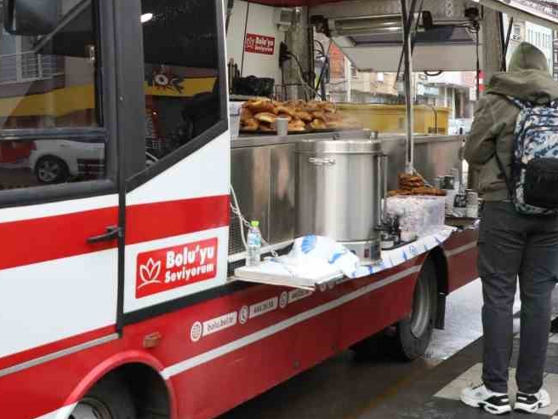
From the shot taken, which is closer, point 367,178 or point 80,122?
point 80,122

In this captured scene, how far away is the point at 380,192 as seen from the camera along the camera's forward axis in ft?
18.9

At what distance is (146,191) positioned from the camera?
385cm

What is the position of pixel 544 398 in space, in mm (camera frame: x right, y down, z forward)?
(1598, 1142, 6149)

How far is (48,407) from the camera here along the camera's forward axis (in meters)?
3.42

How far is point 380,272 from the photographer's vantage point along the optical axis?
6339mm

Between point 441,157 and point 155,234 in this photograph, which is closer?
point 155,234

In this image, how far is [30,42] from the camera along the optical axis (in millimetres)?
3255

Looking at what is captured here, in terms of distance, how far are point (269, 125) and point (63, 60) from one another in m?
2.11

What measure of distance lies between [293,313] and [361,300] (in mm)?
1055

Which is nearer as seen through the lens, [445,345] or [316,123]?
[316,123]

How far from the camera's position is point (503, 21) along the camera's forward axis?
962 cm

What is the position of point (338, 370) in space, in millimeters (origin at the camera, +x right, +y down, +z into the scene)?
(422, 1182, 7176)

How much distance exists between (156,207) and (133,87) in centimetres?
52

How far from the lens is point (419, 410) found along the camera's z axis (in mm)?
6028

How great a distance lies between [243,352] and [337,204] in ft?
3.63

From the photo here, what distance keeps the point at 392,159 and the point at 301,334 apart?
1921 millimetres

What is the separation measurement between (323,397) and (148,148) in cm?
311

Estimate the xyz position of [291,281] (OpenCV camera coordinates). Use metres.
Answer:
(0.05, 0.33, 4.46)

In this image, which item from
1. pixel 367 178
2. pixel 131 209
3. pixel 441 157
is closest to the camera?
pixel 131 209

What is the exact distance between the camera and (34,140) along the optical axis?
3293 millimetres

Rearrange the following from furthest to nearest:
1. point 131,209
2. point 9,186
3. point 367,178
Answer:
point 367,178
point 131,209
point 9,186

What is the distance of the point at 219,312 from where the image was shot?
177 inches
